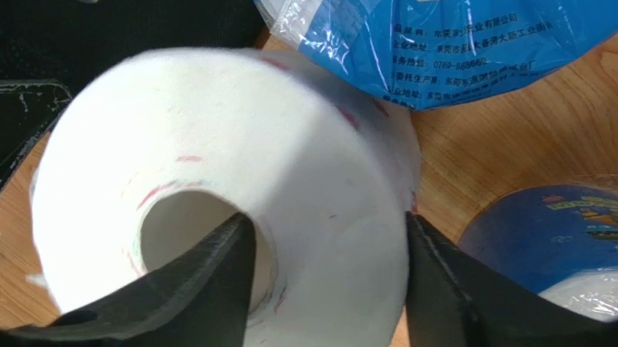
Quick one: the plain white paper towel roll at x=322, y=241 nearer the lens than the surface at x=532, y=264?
yes
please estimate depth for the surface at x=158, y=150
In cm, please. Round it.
13 cm
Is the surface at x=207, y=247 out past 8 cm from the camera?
yes
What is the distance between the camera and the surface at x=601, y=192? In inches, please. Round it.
8 in
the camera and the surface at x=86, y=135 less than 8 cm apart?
no
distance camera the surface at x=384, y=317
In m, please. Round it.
0.12 m
